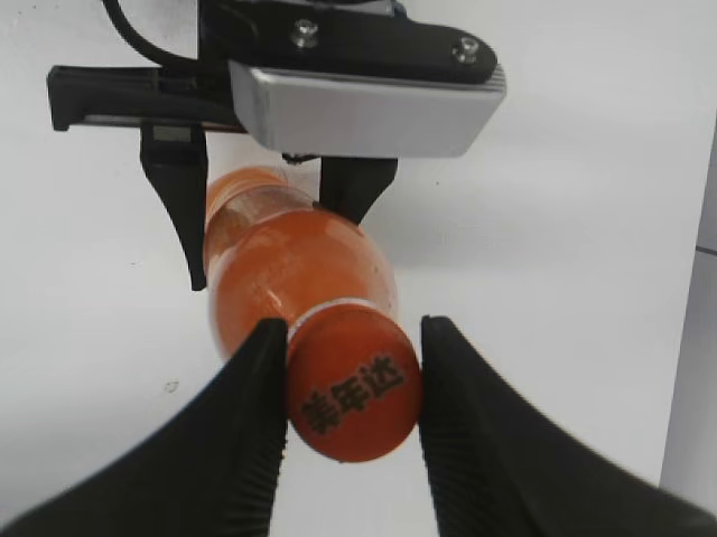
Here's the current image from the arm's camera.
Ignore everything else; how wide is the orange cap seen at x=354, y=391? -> 2.7cm
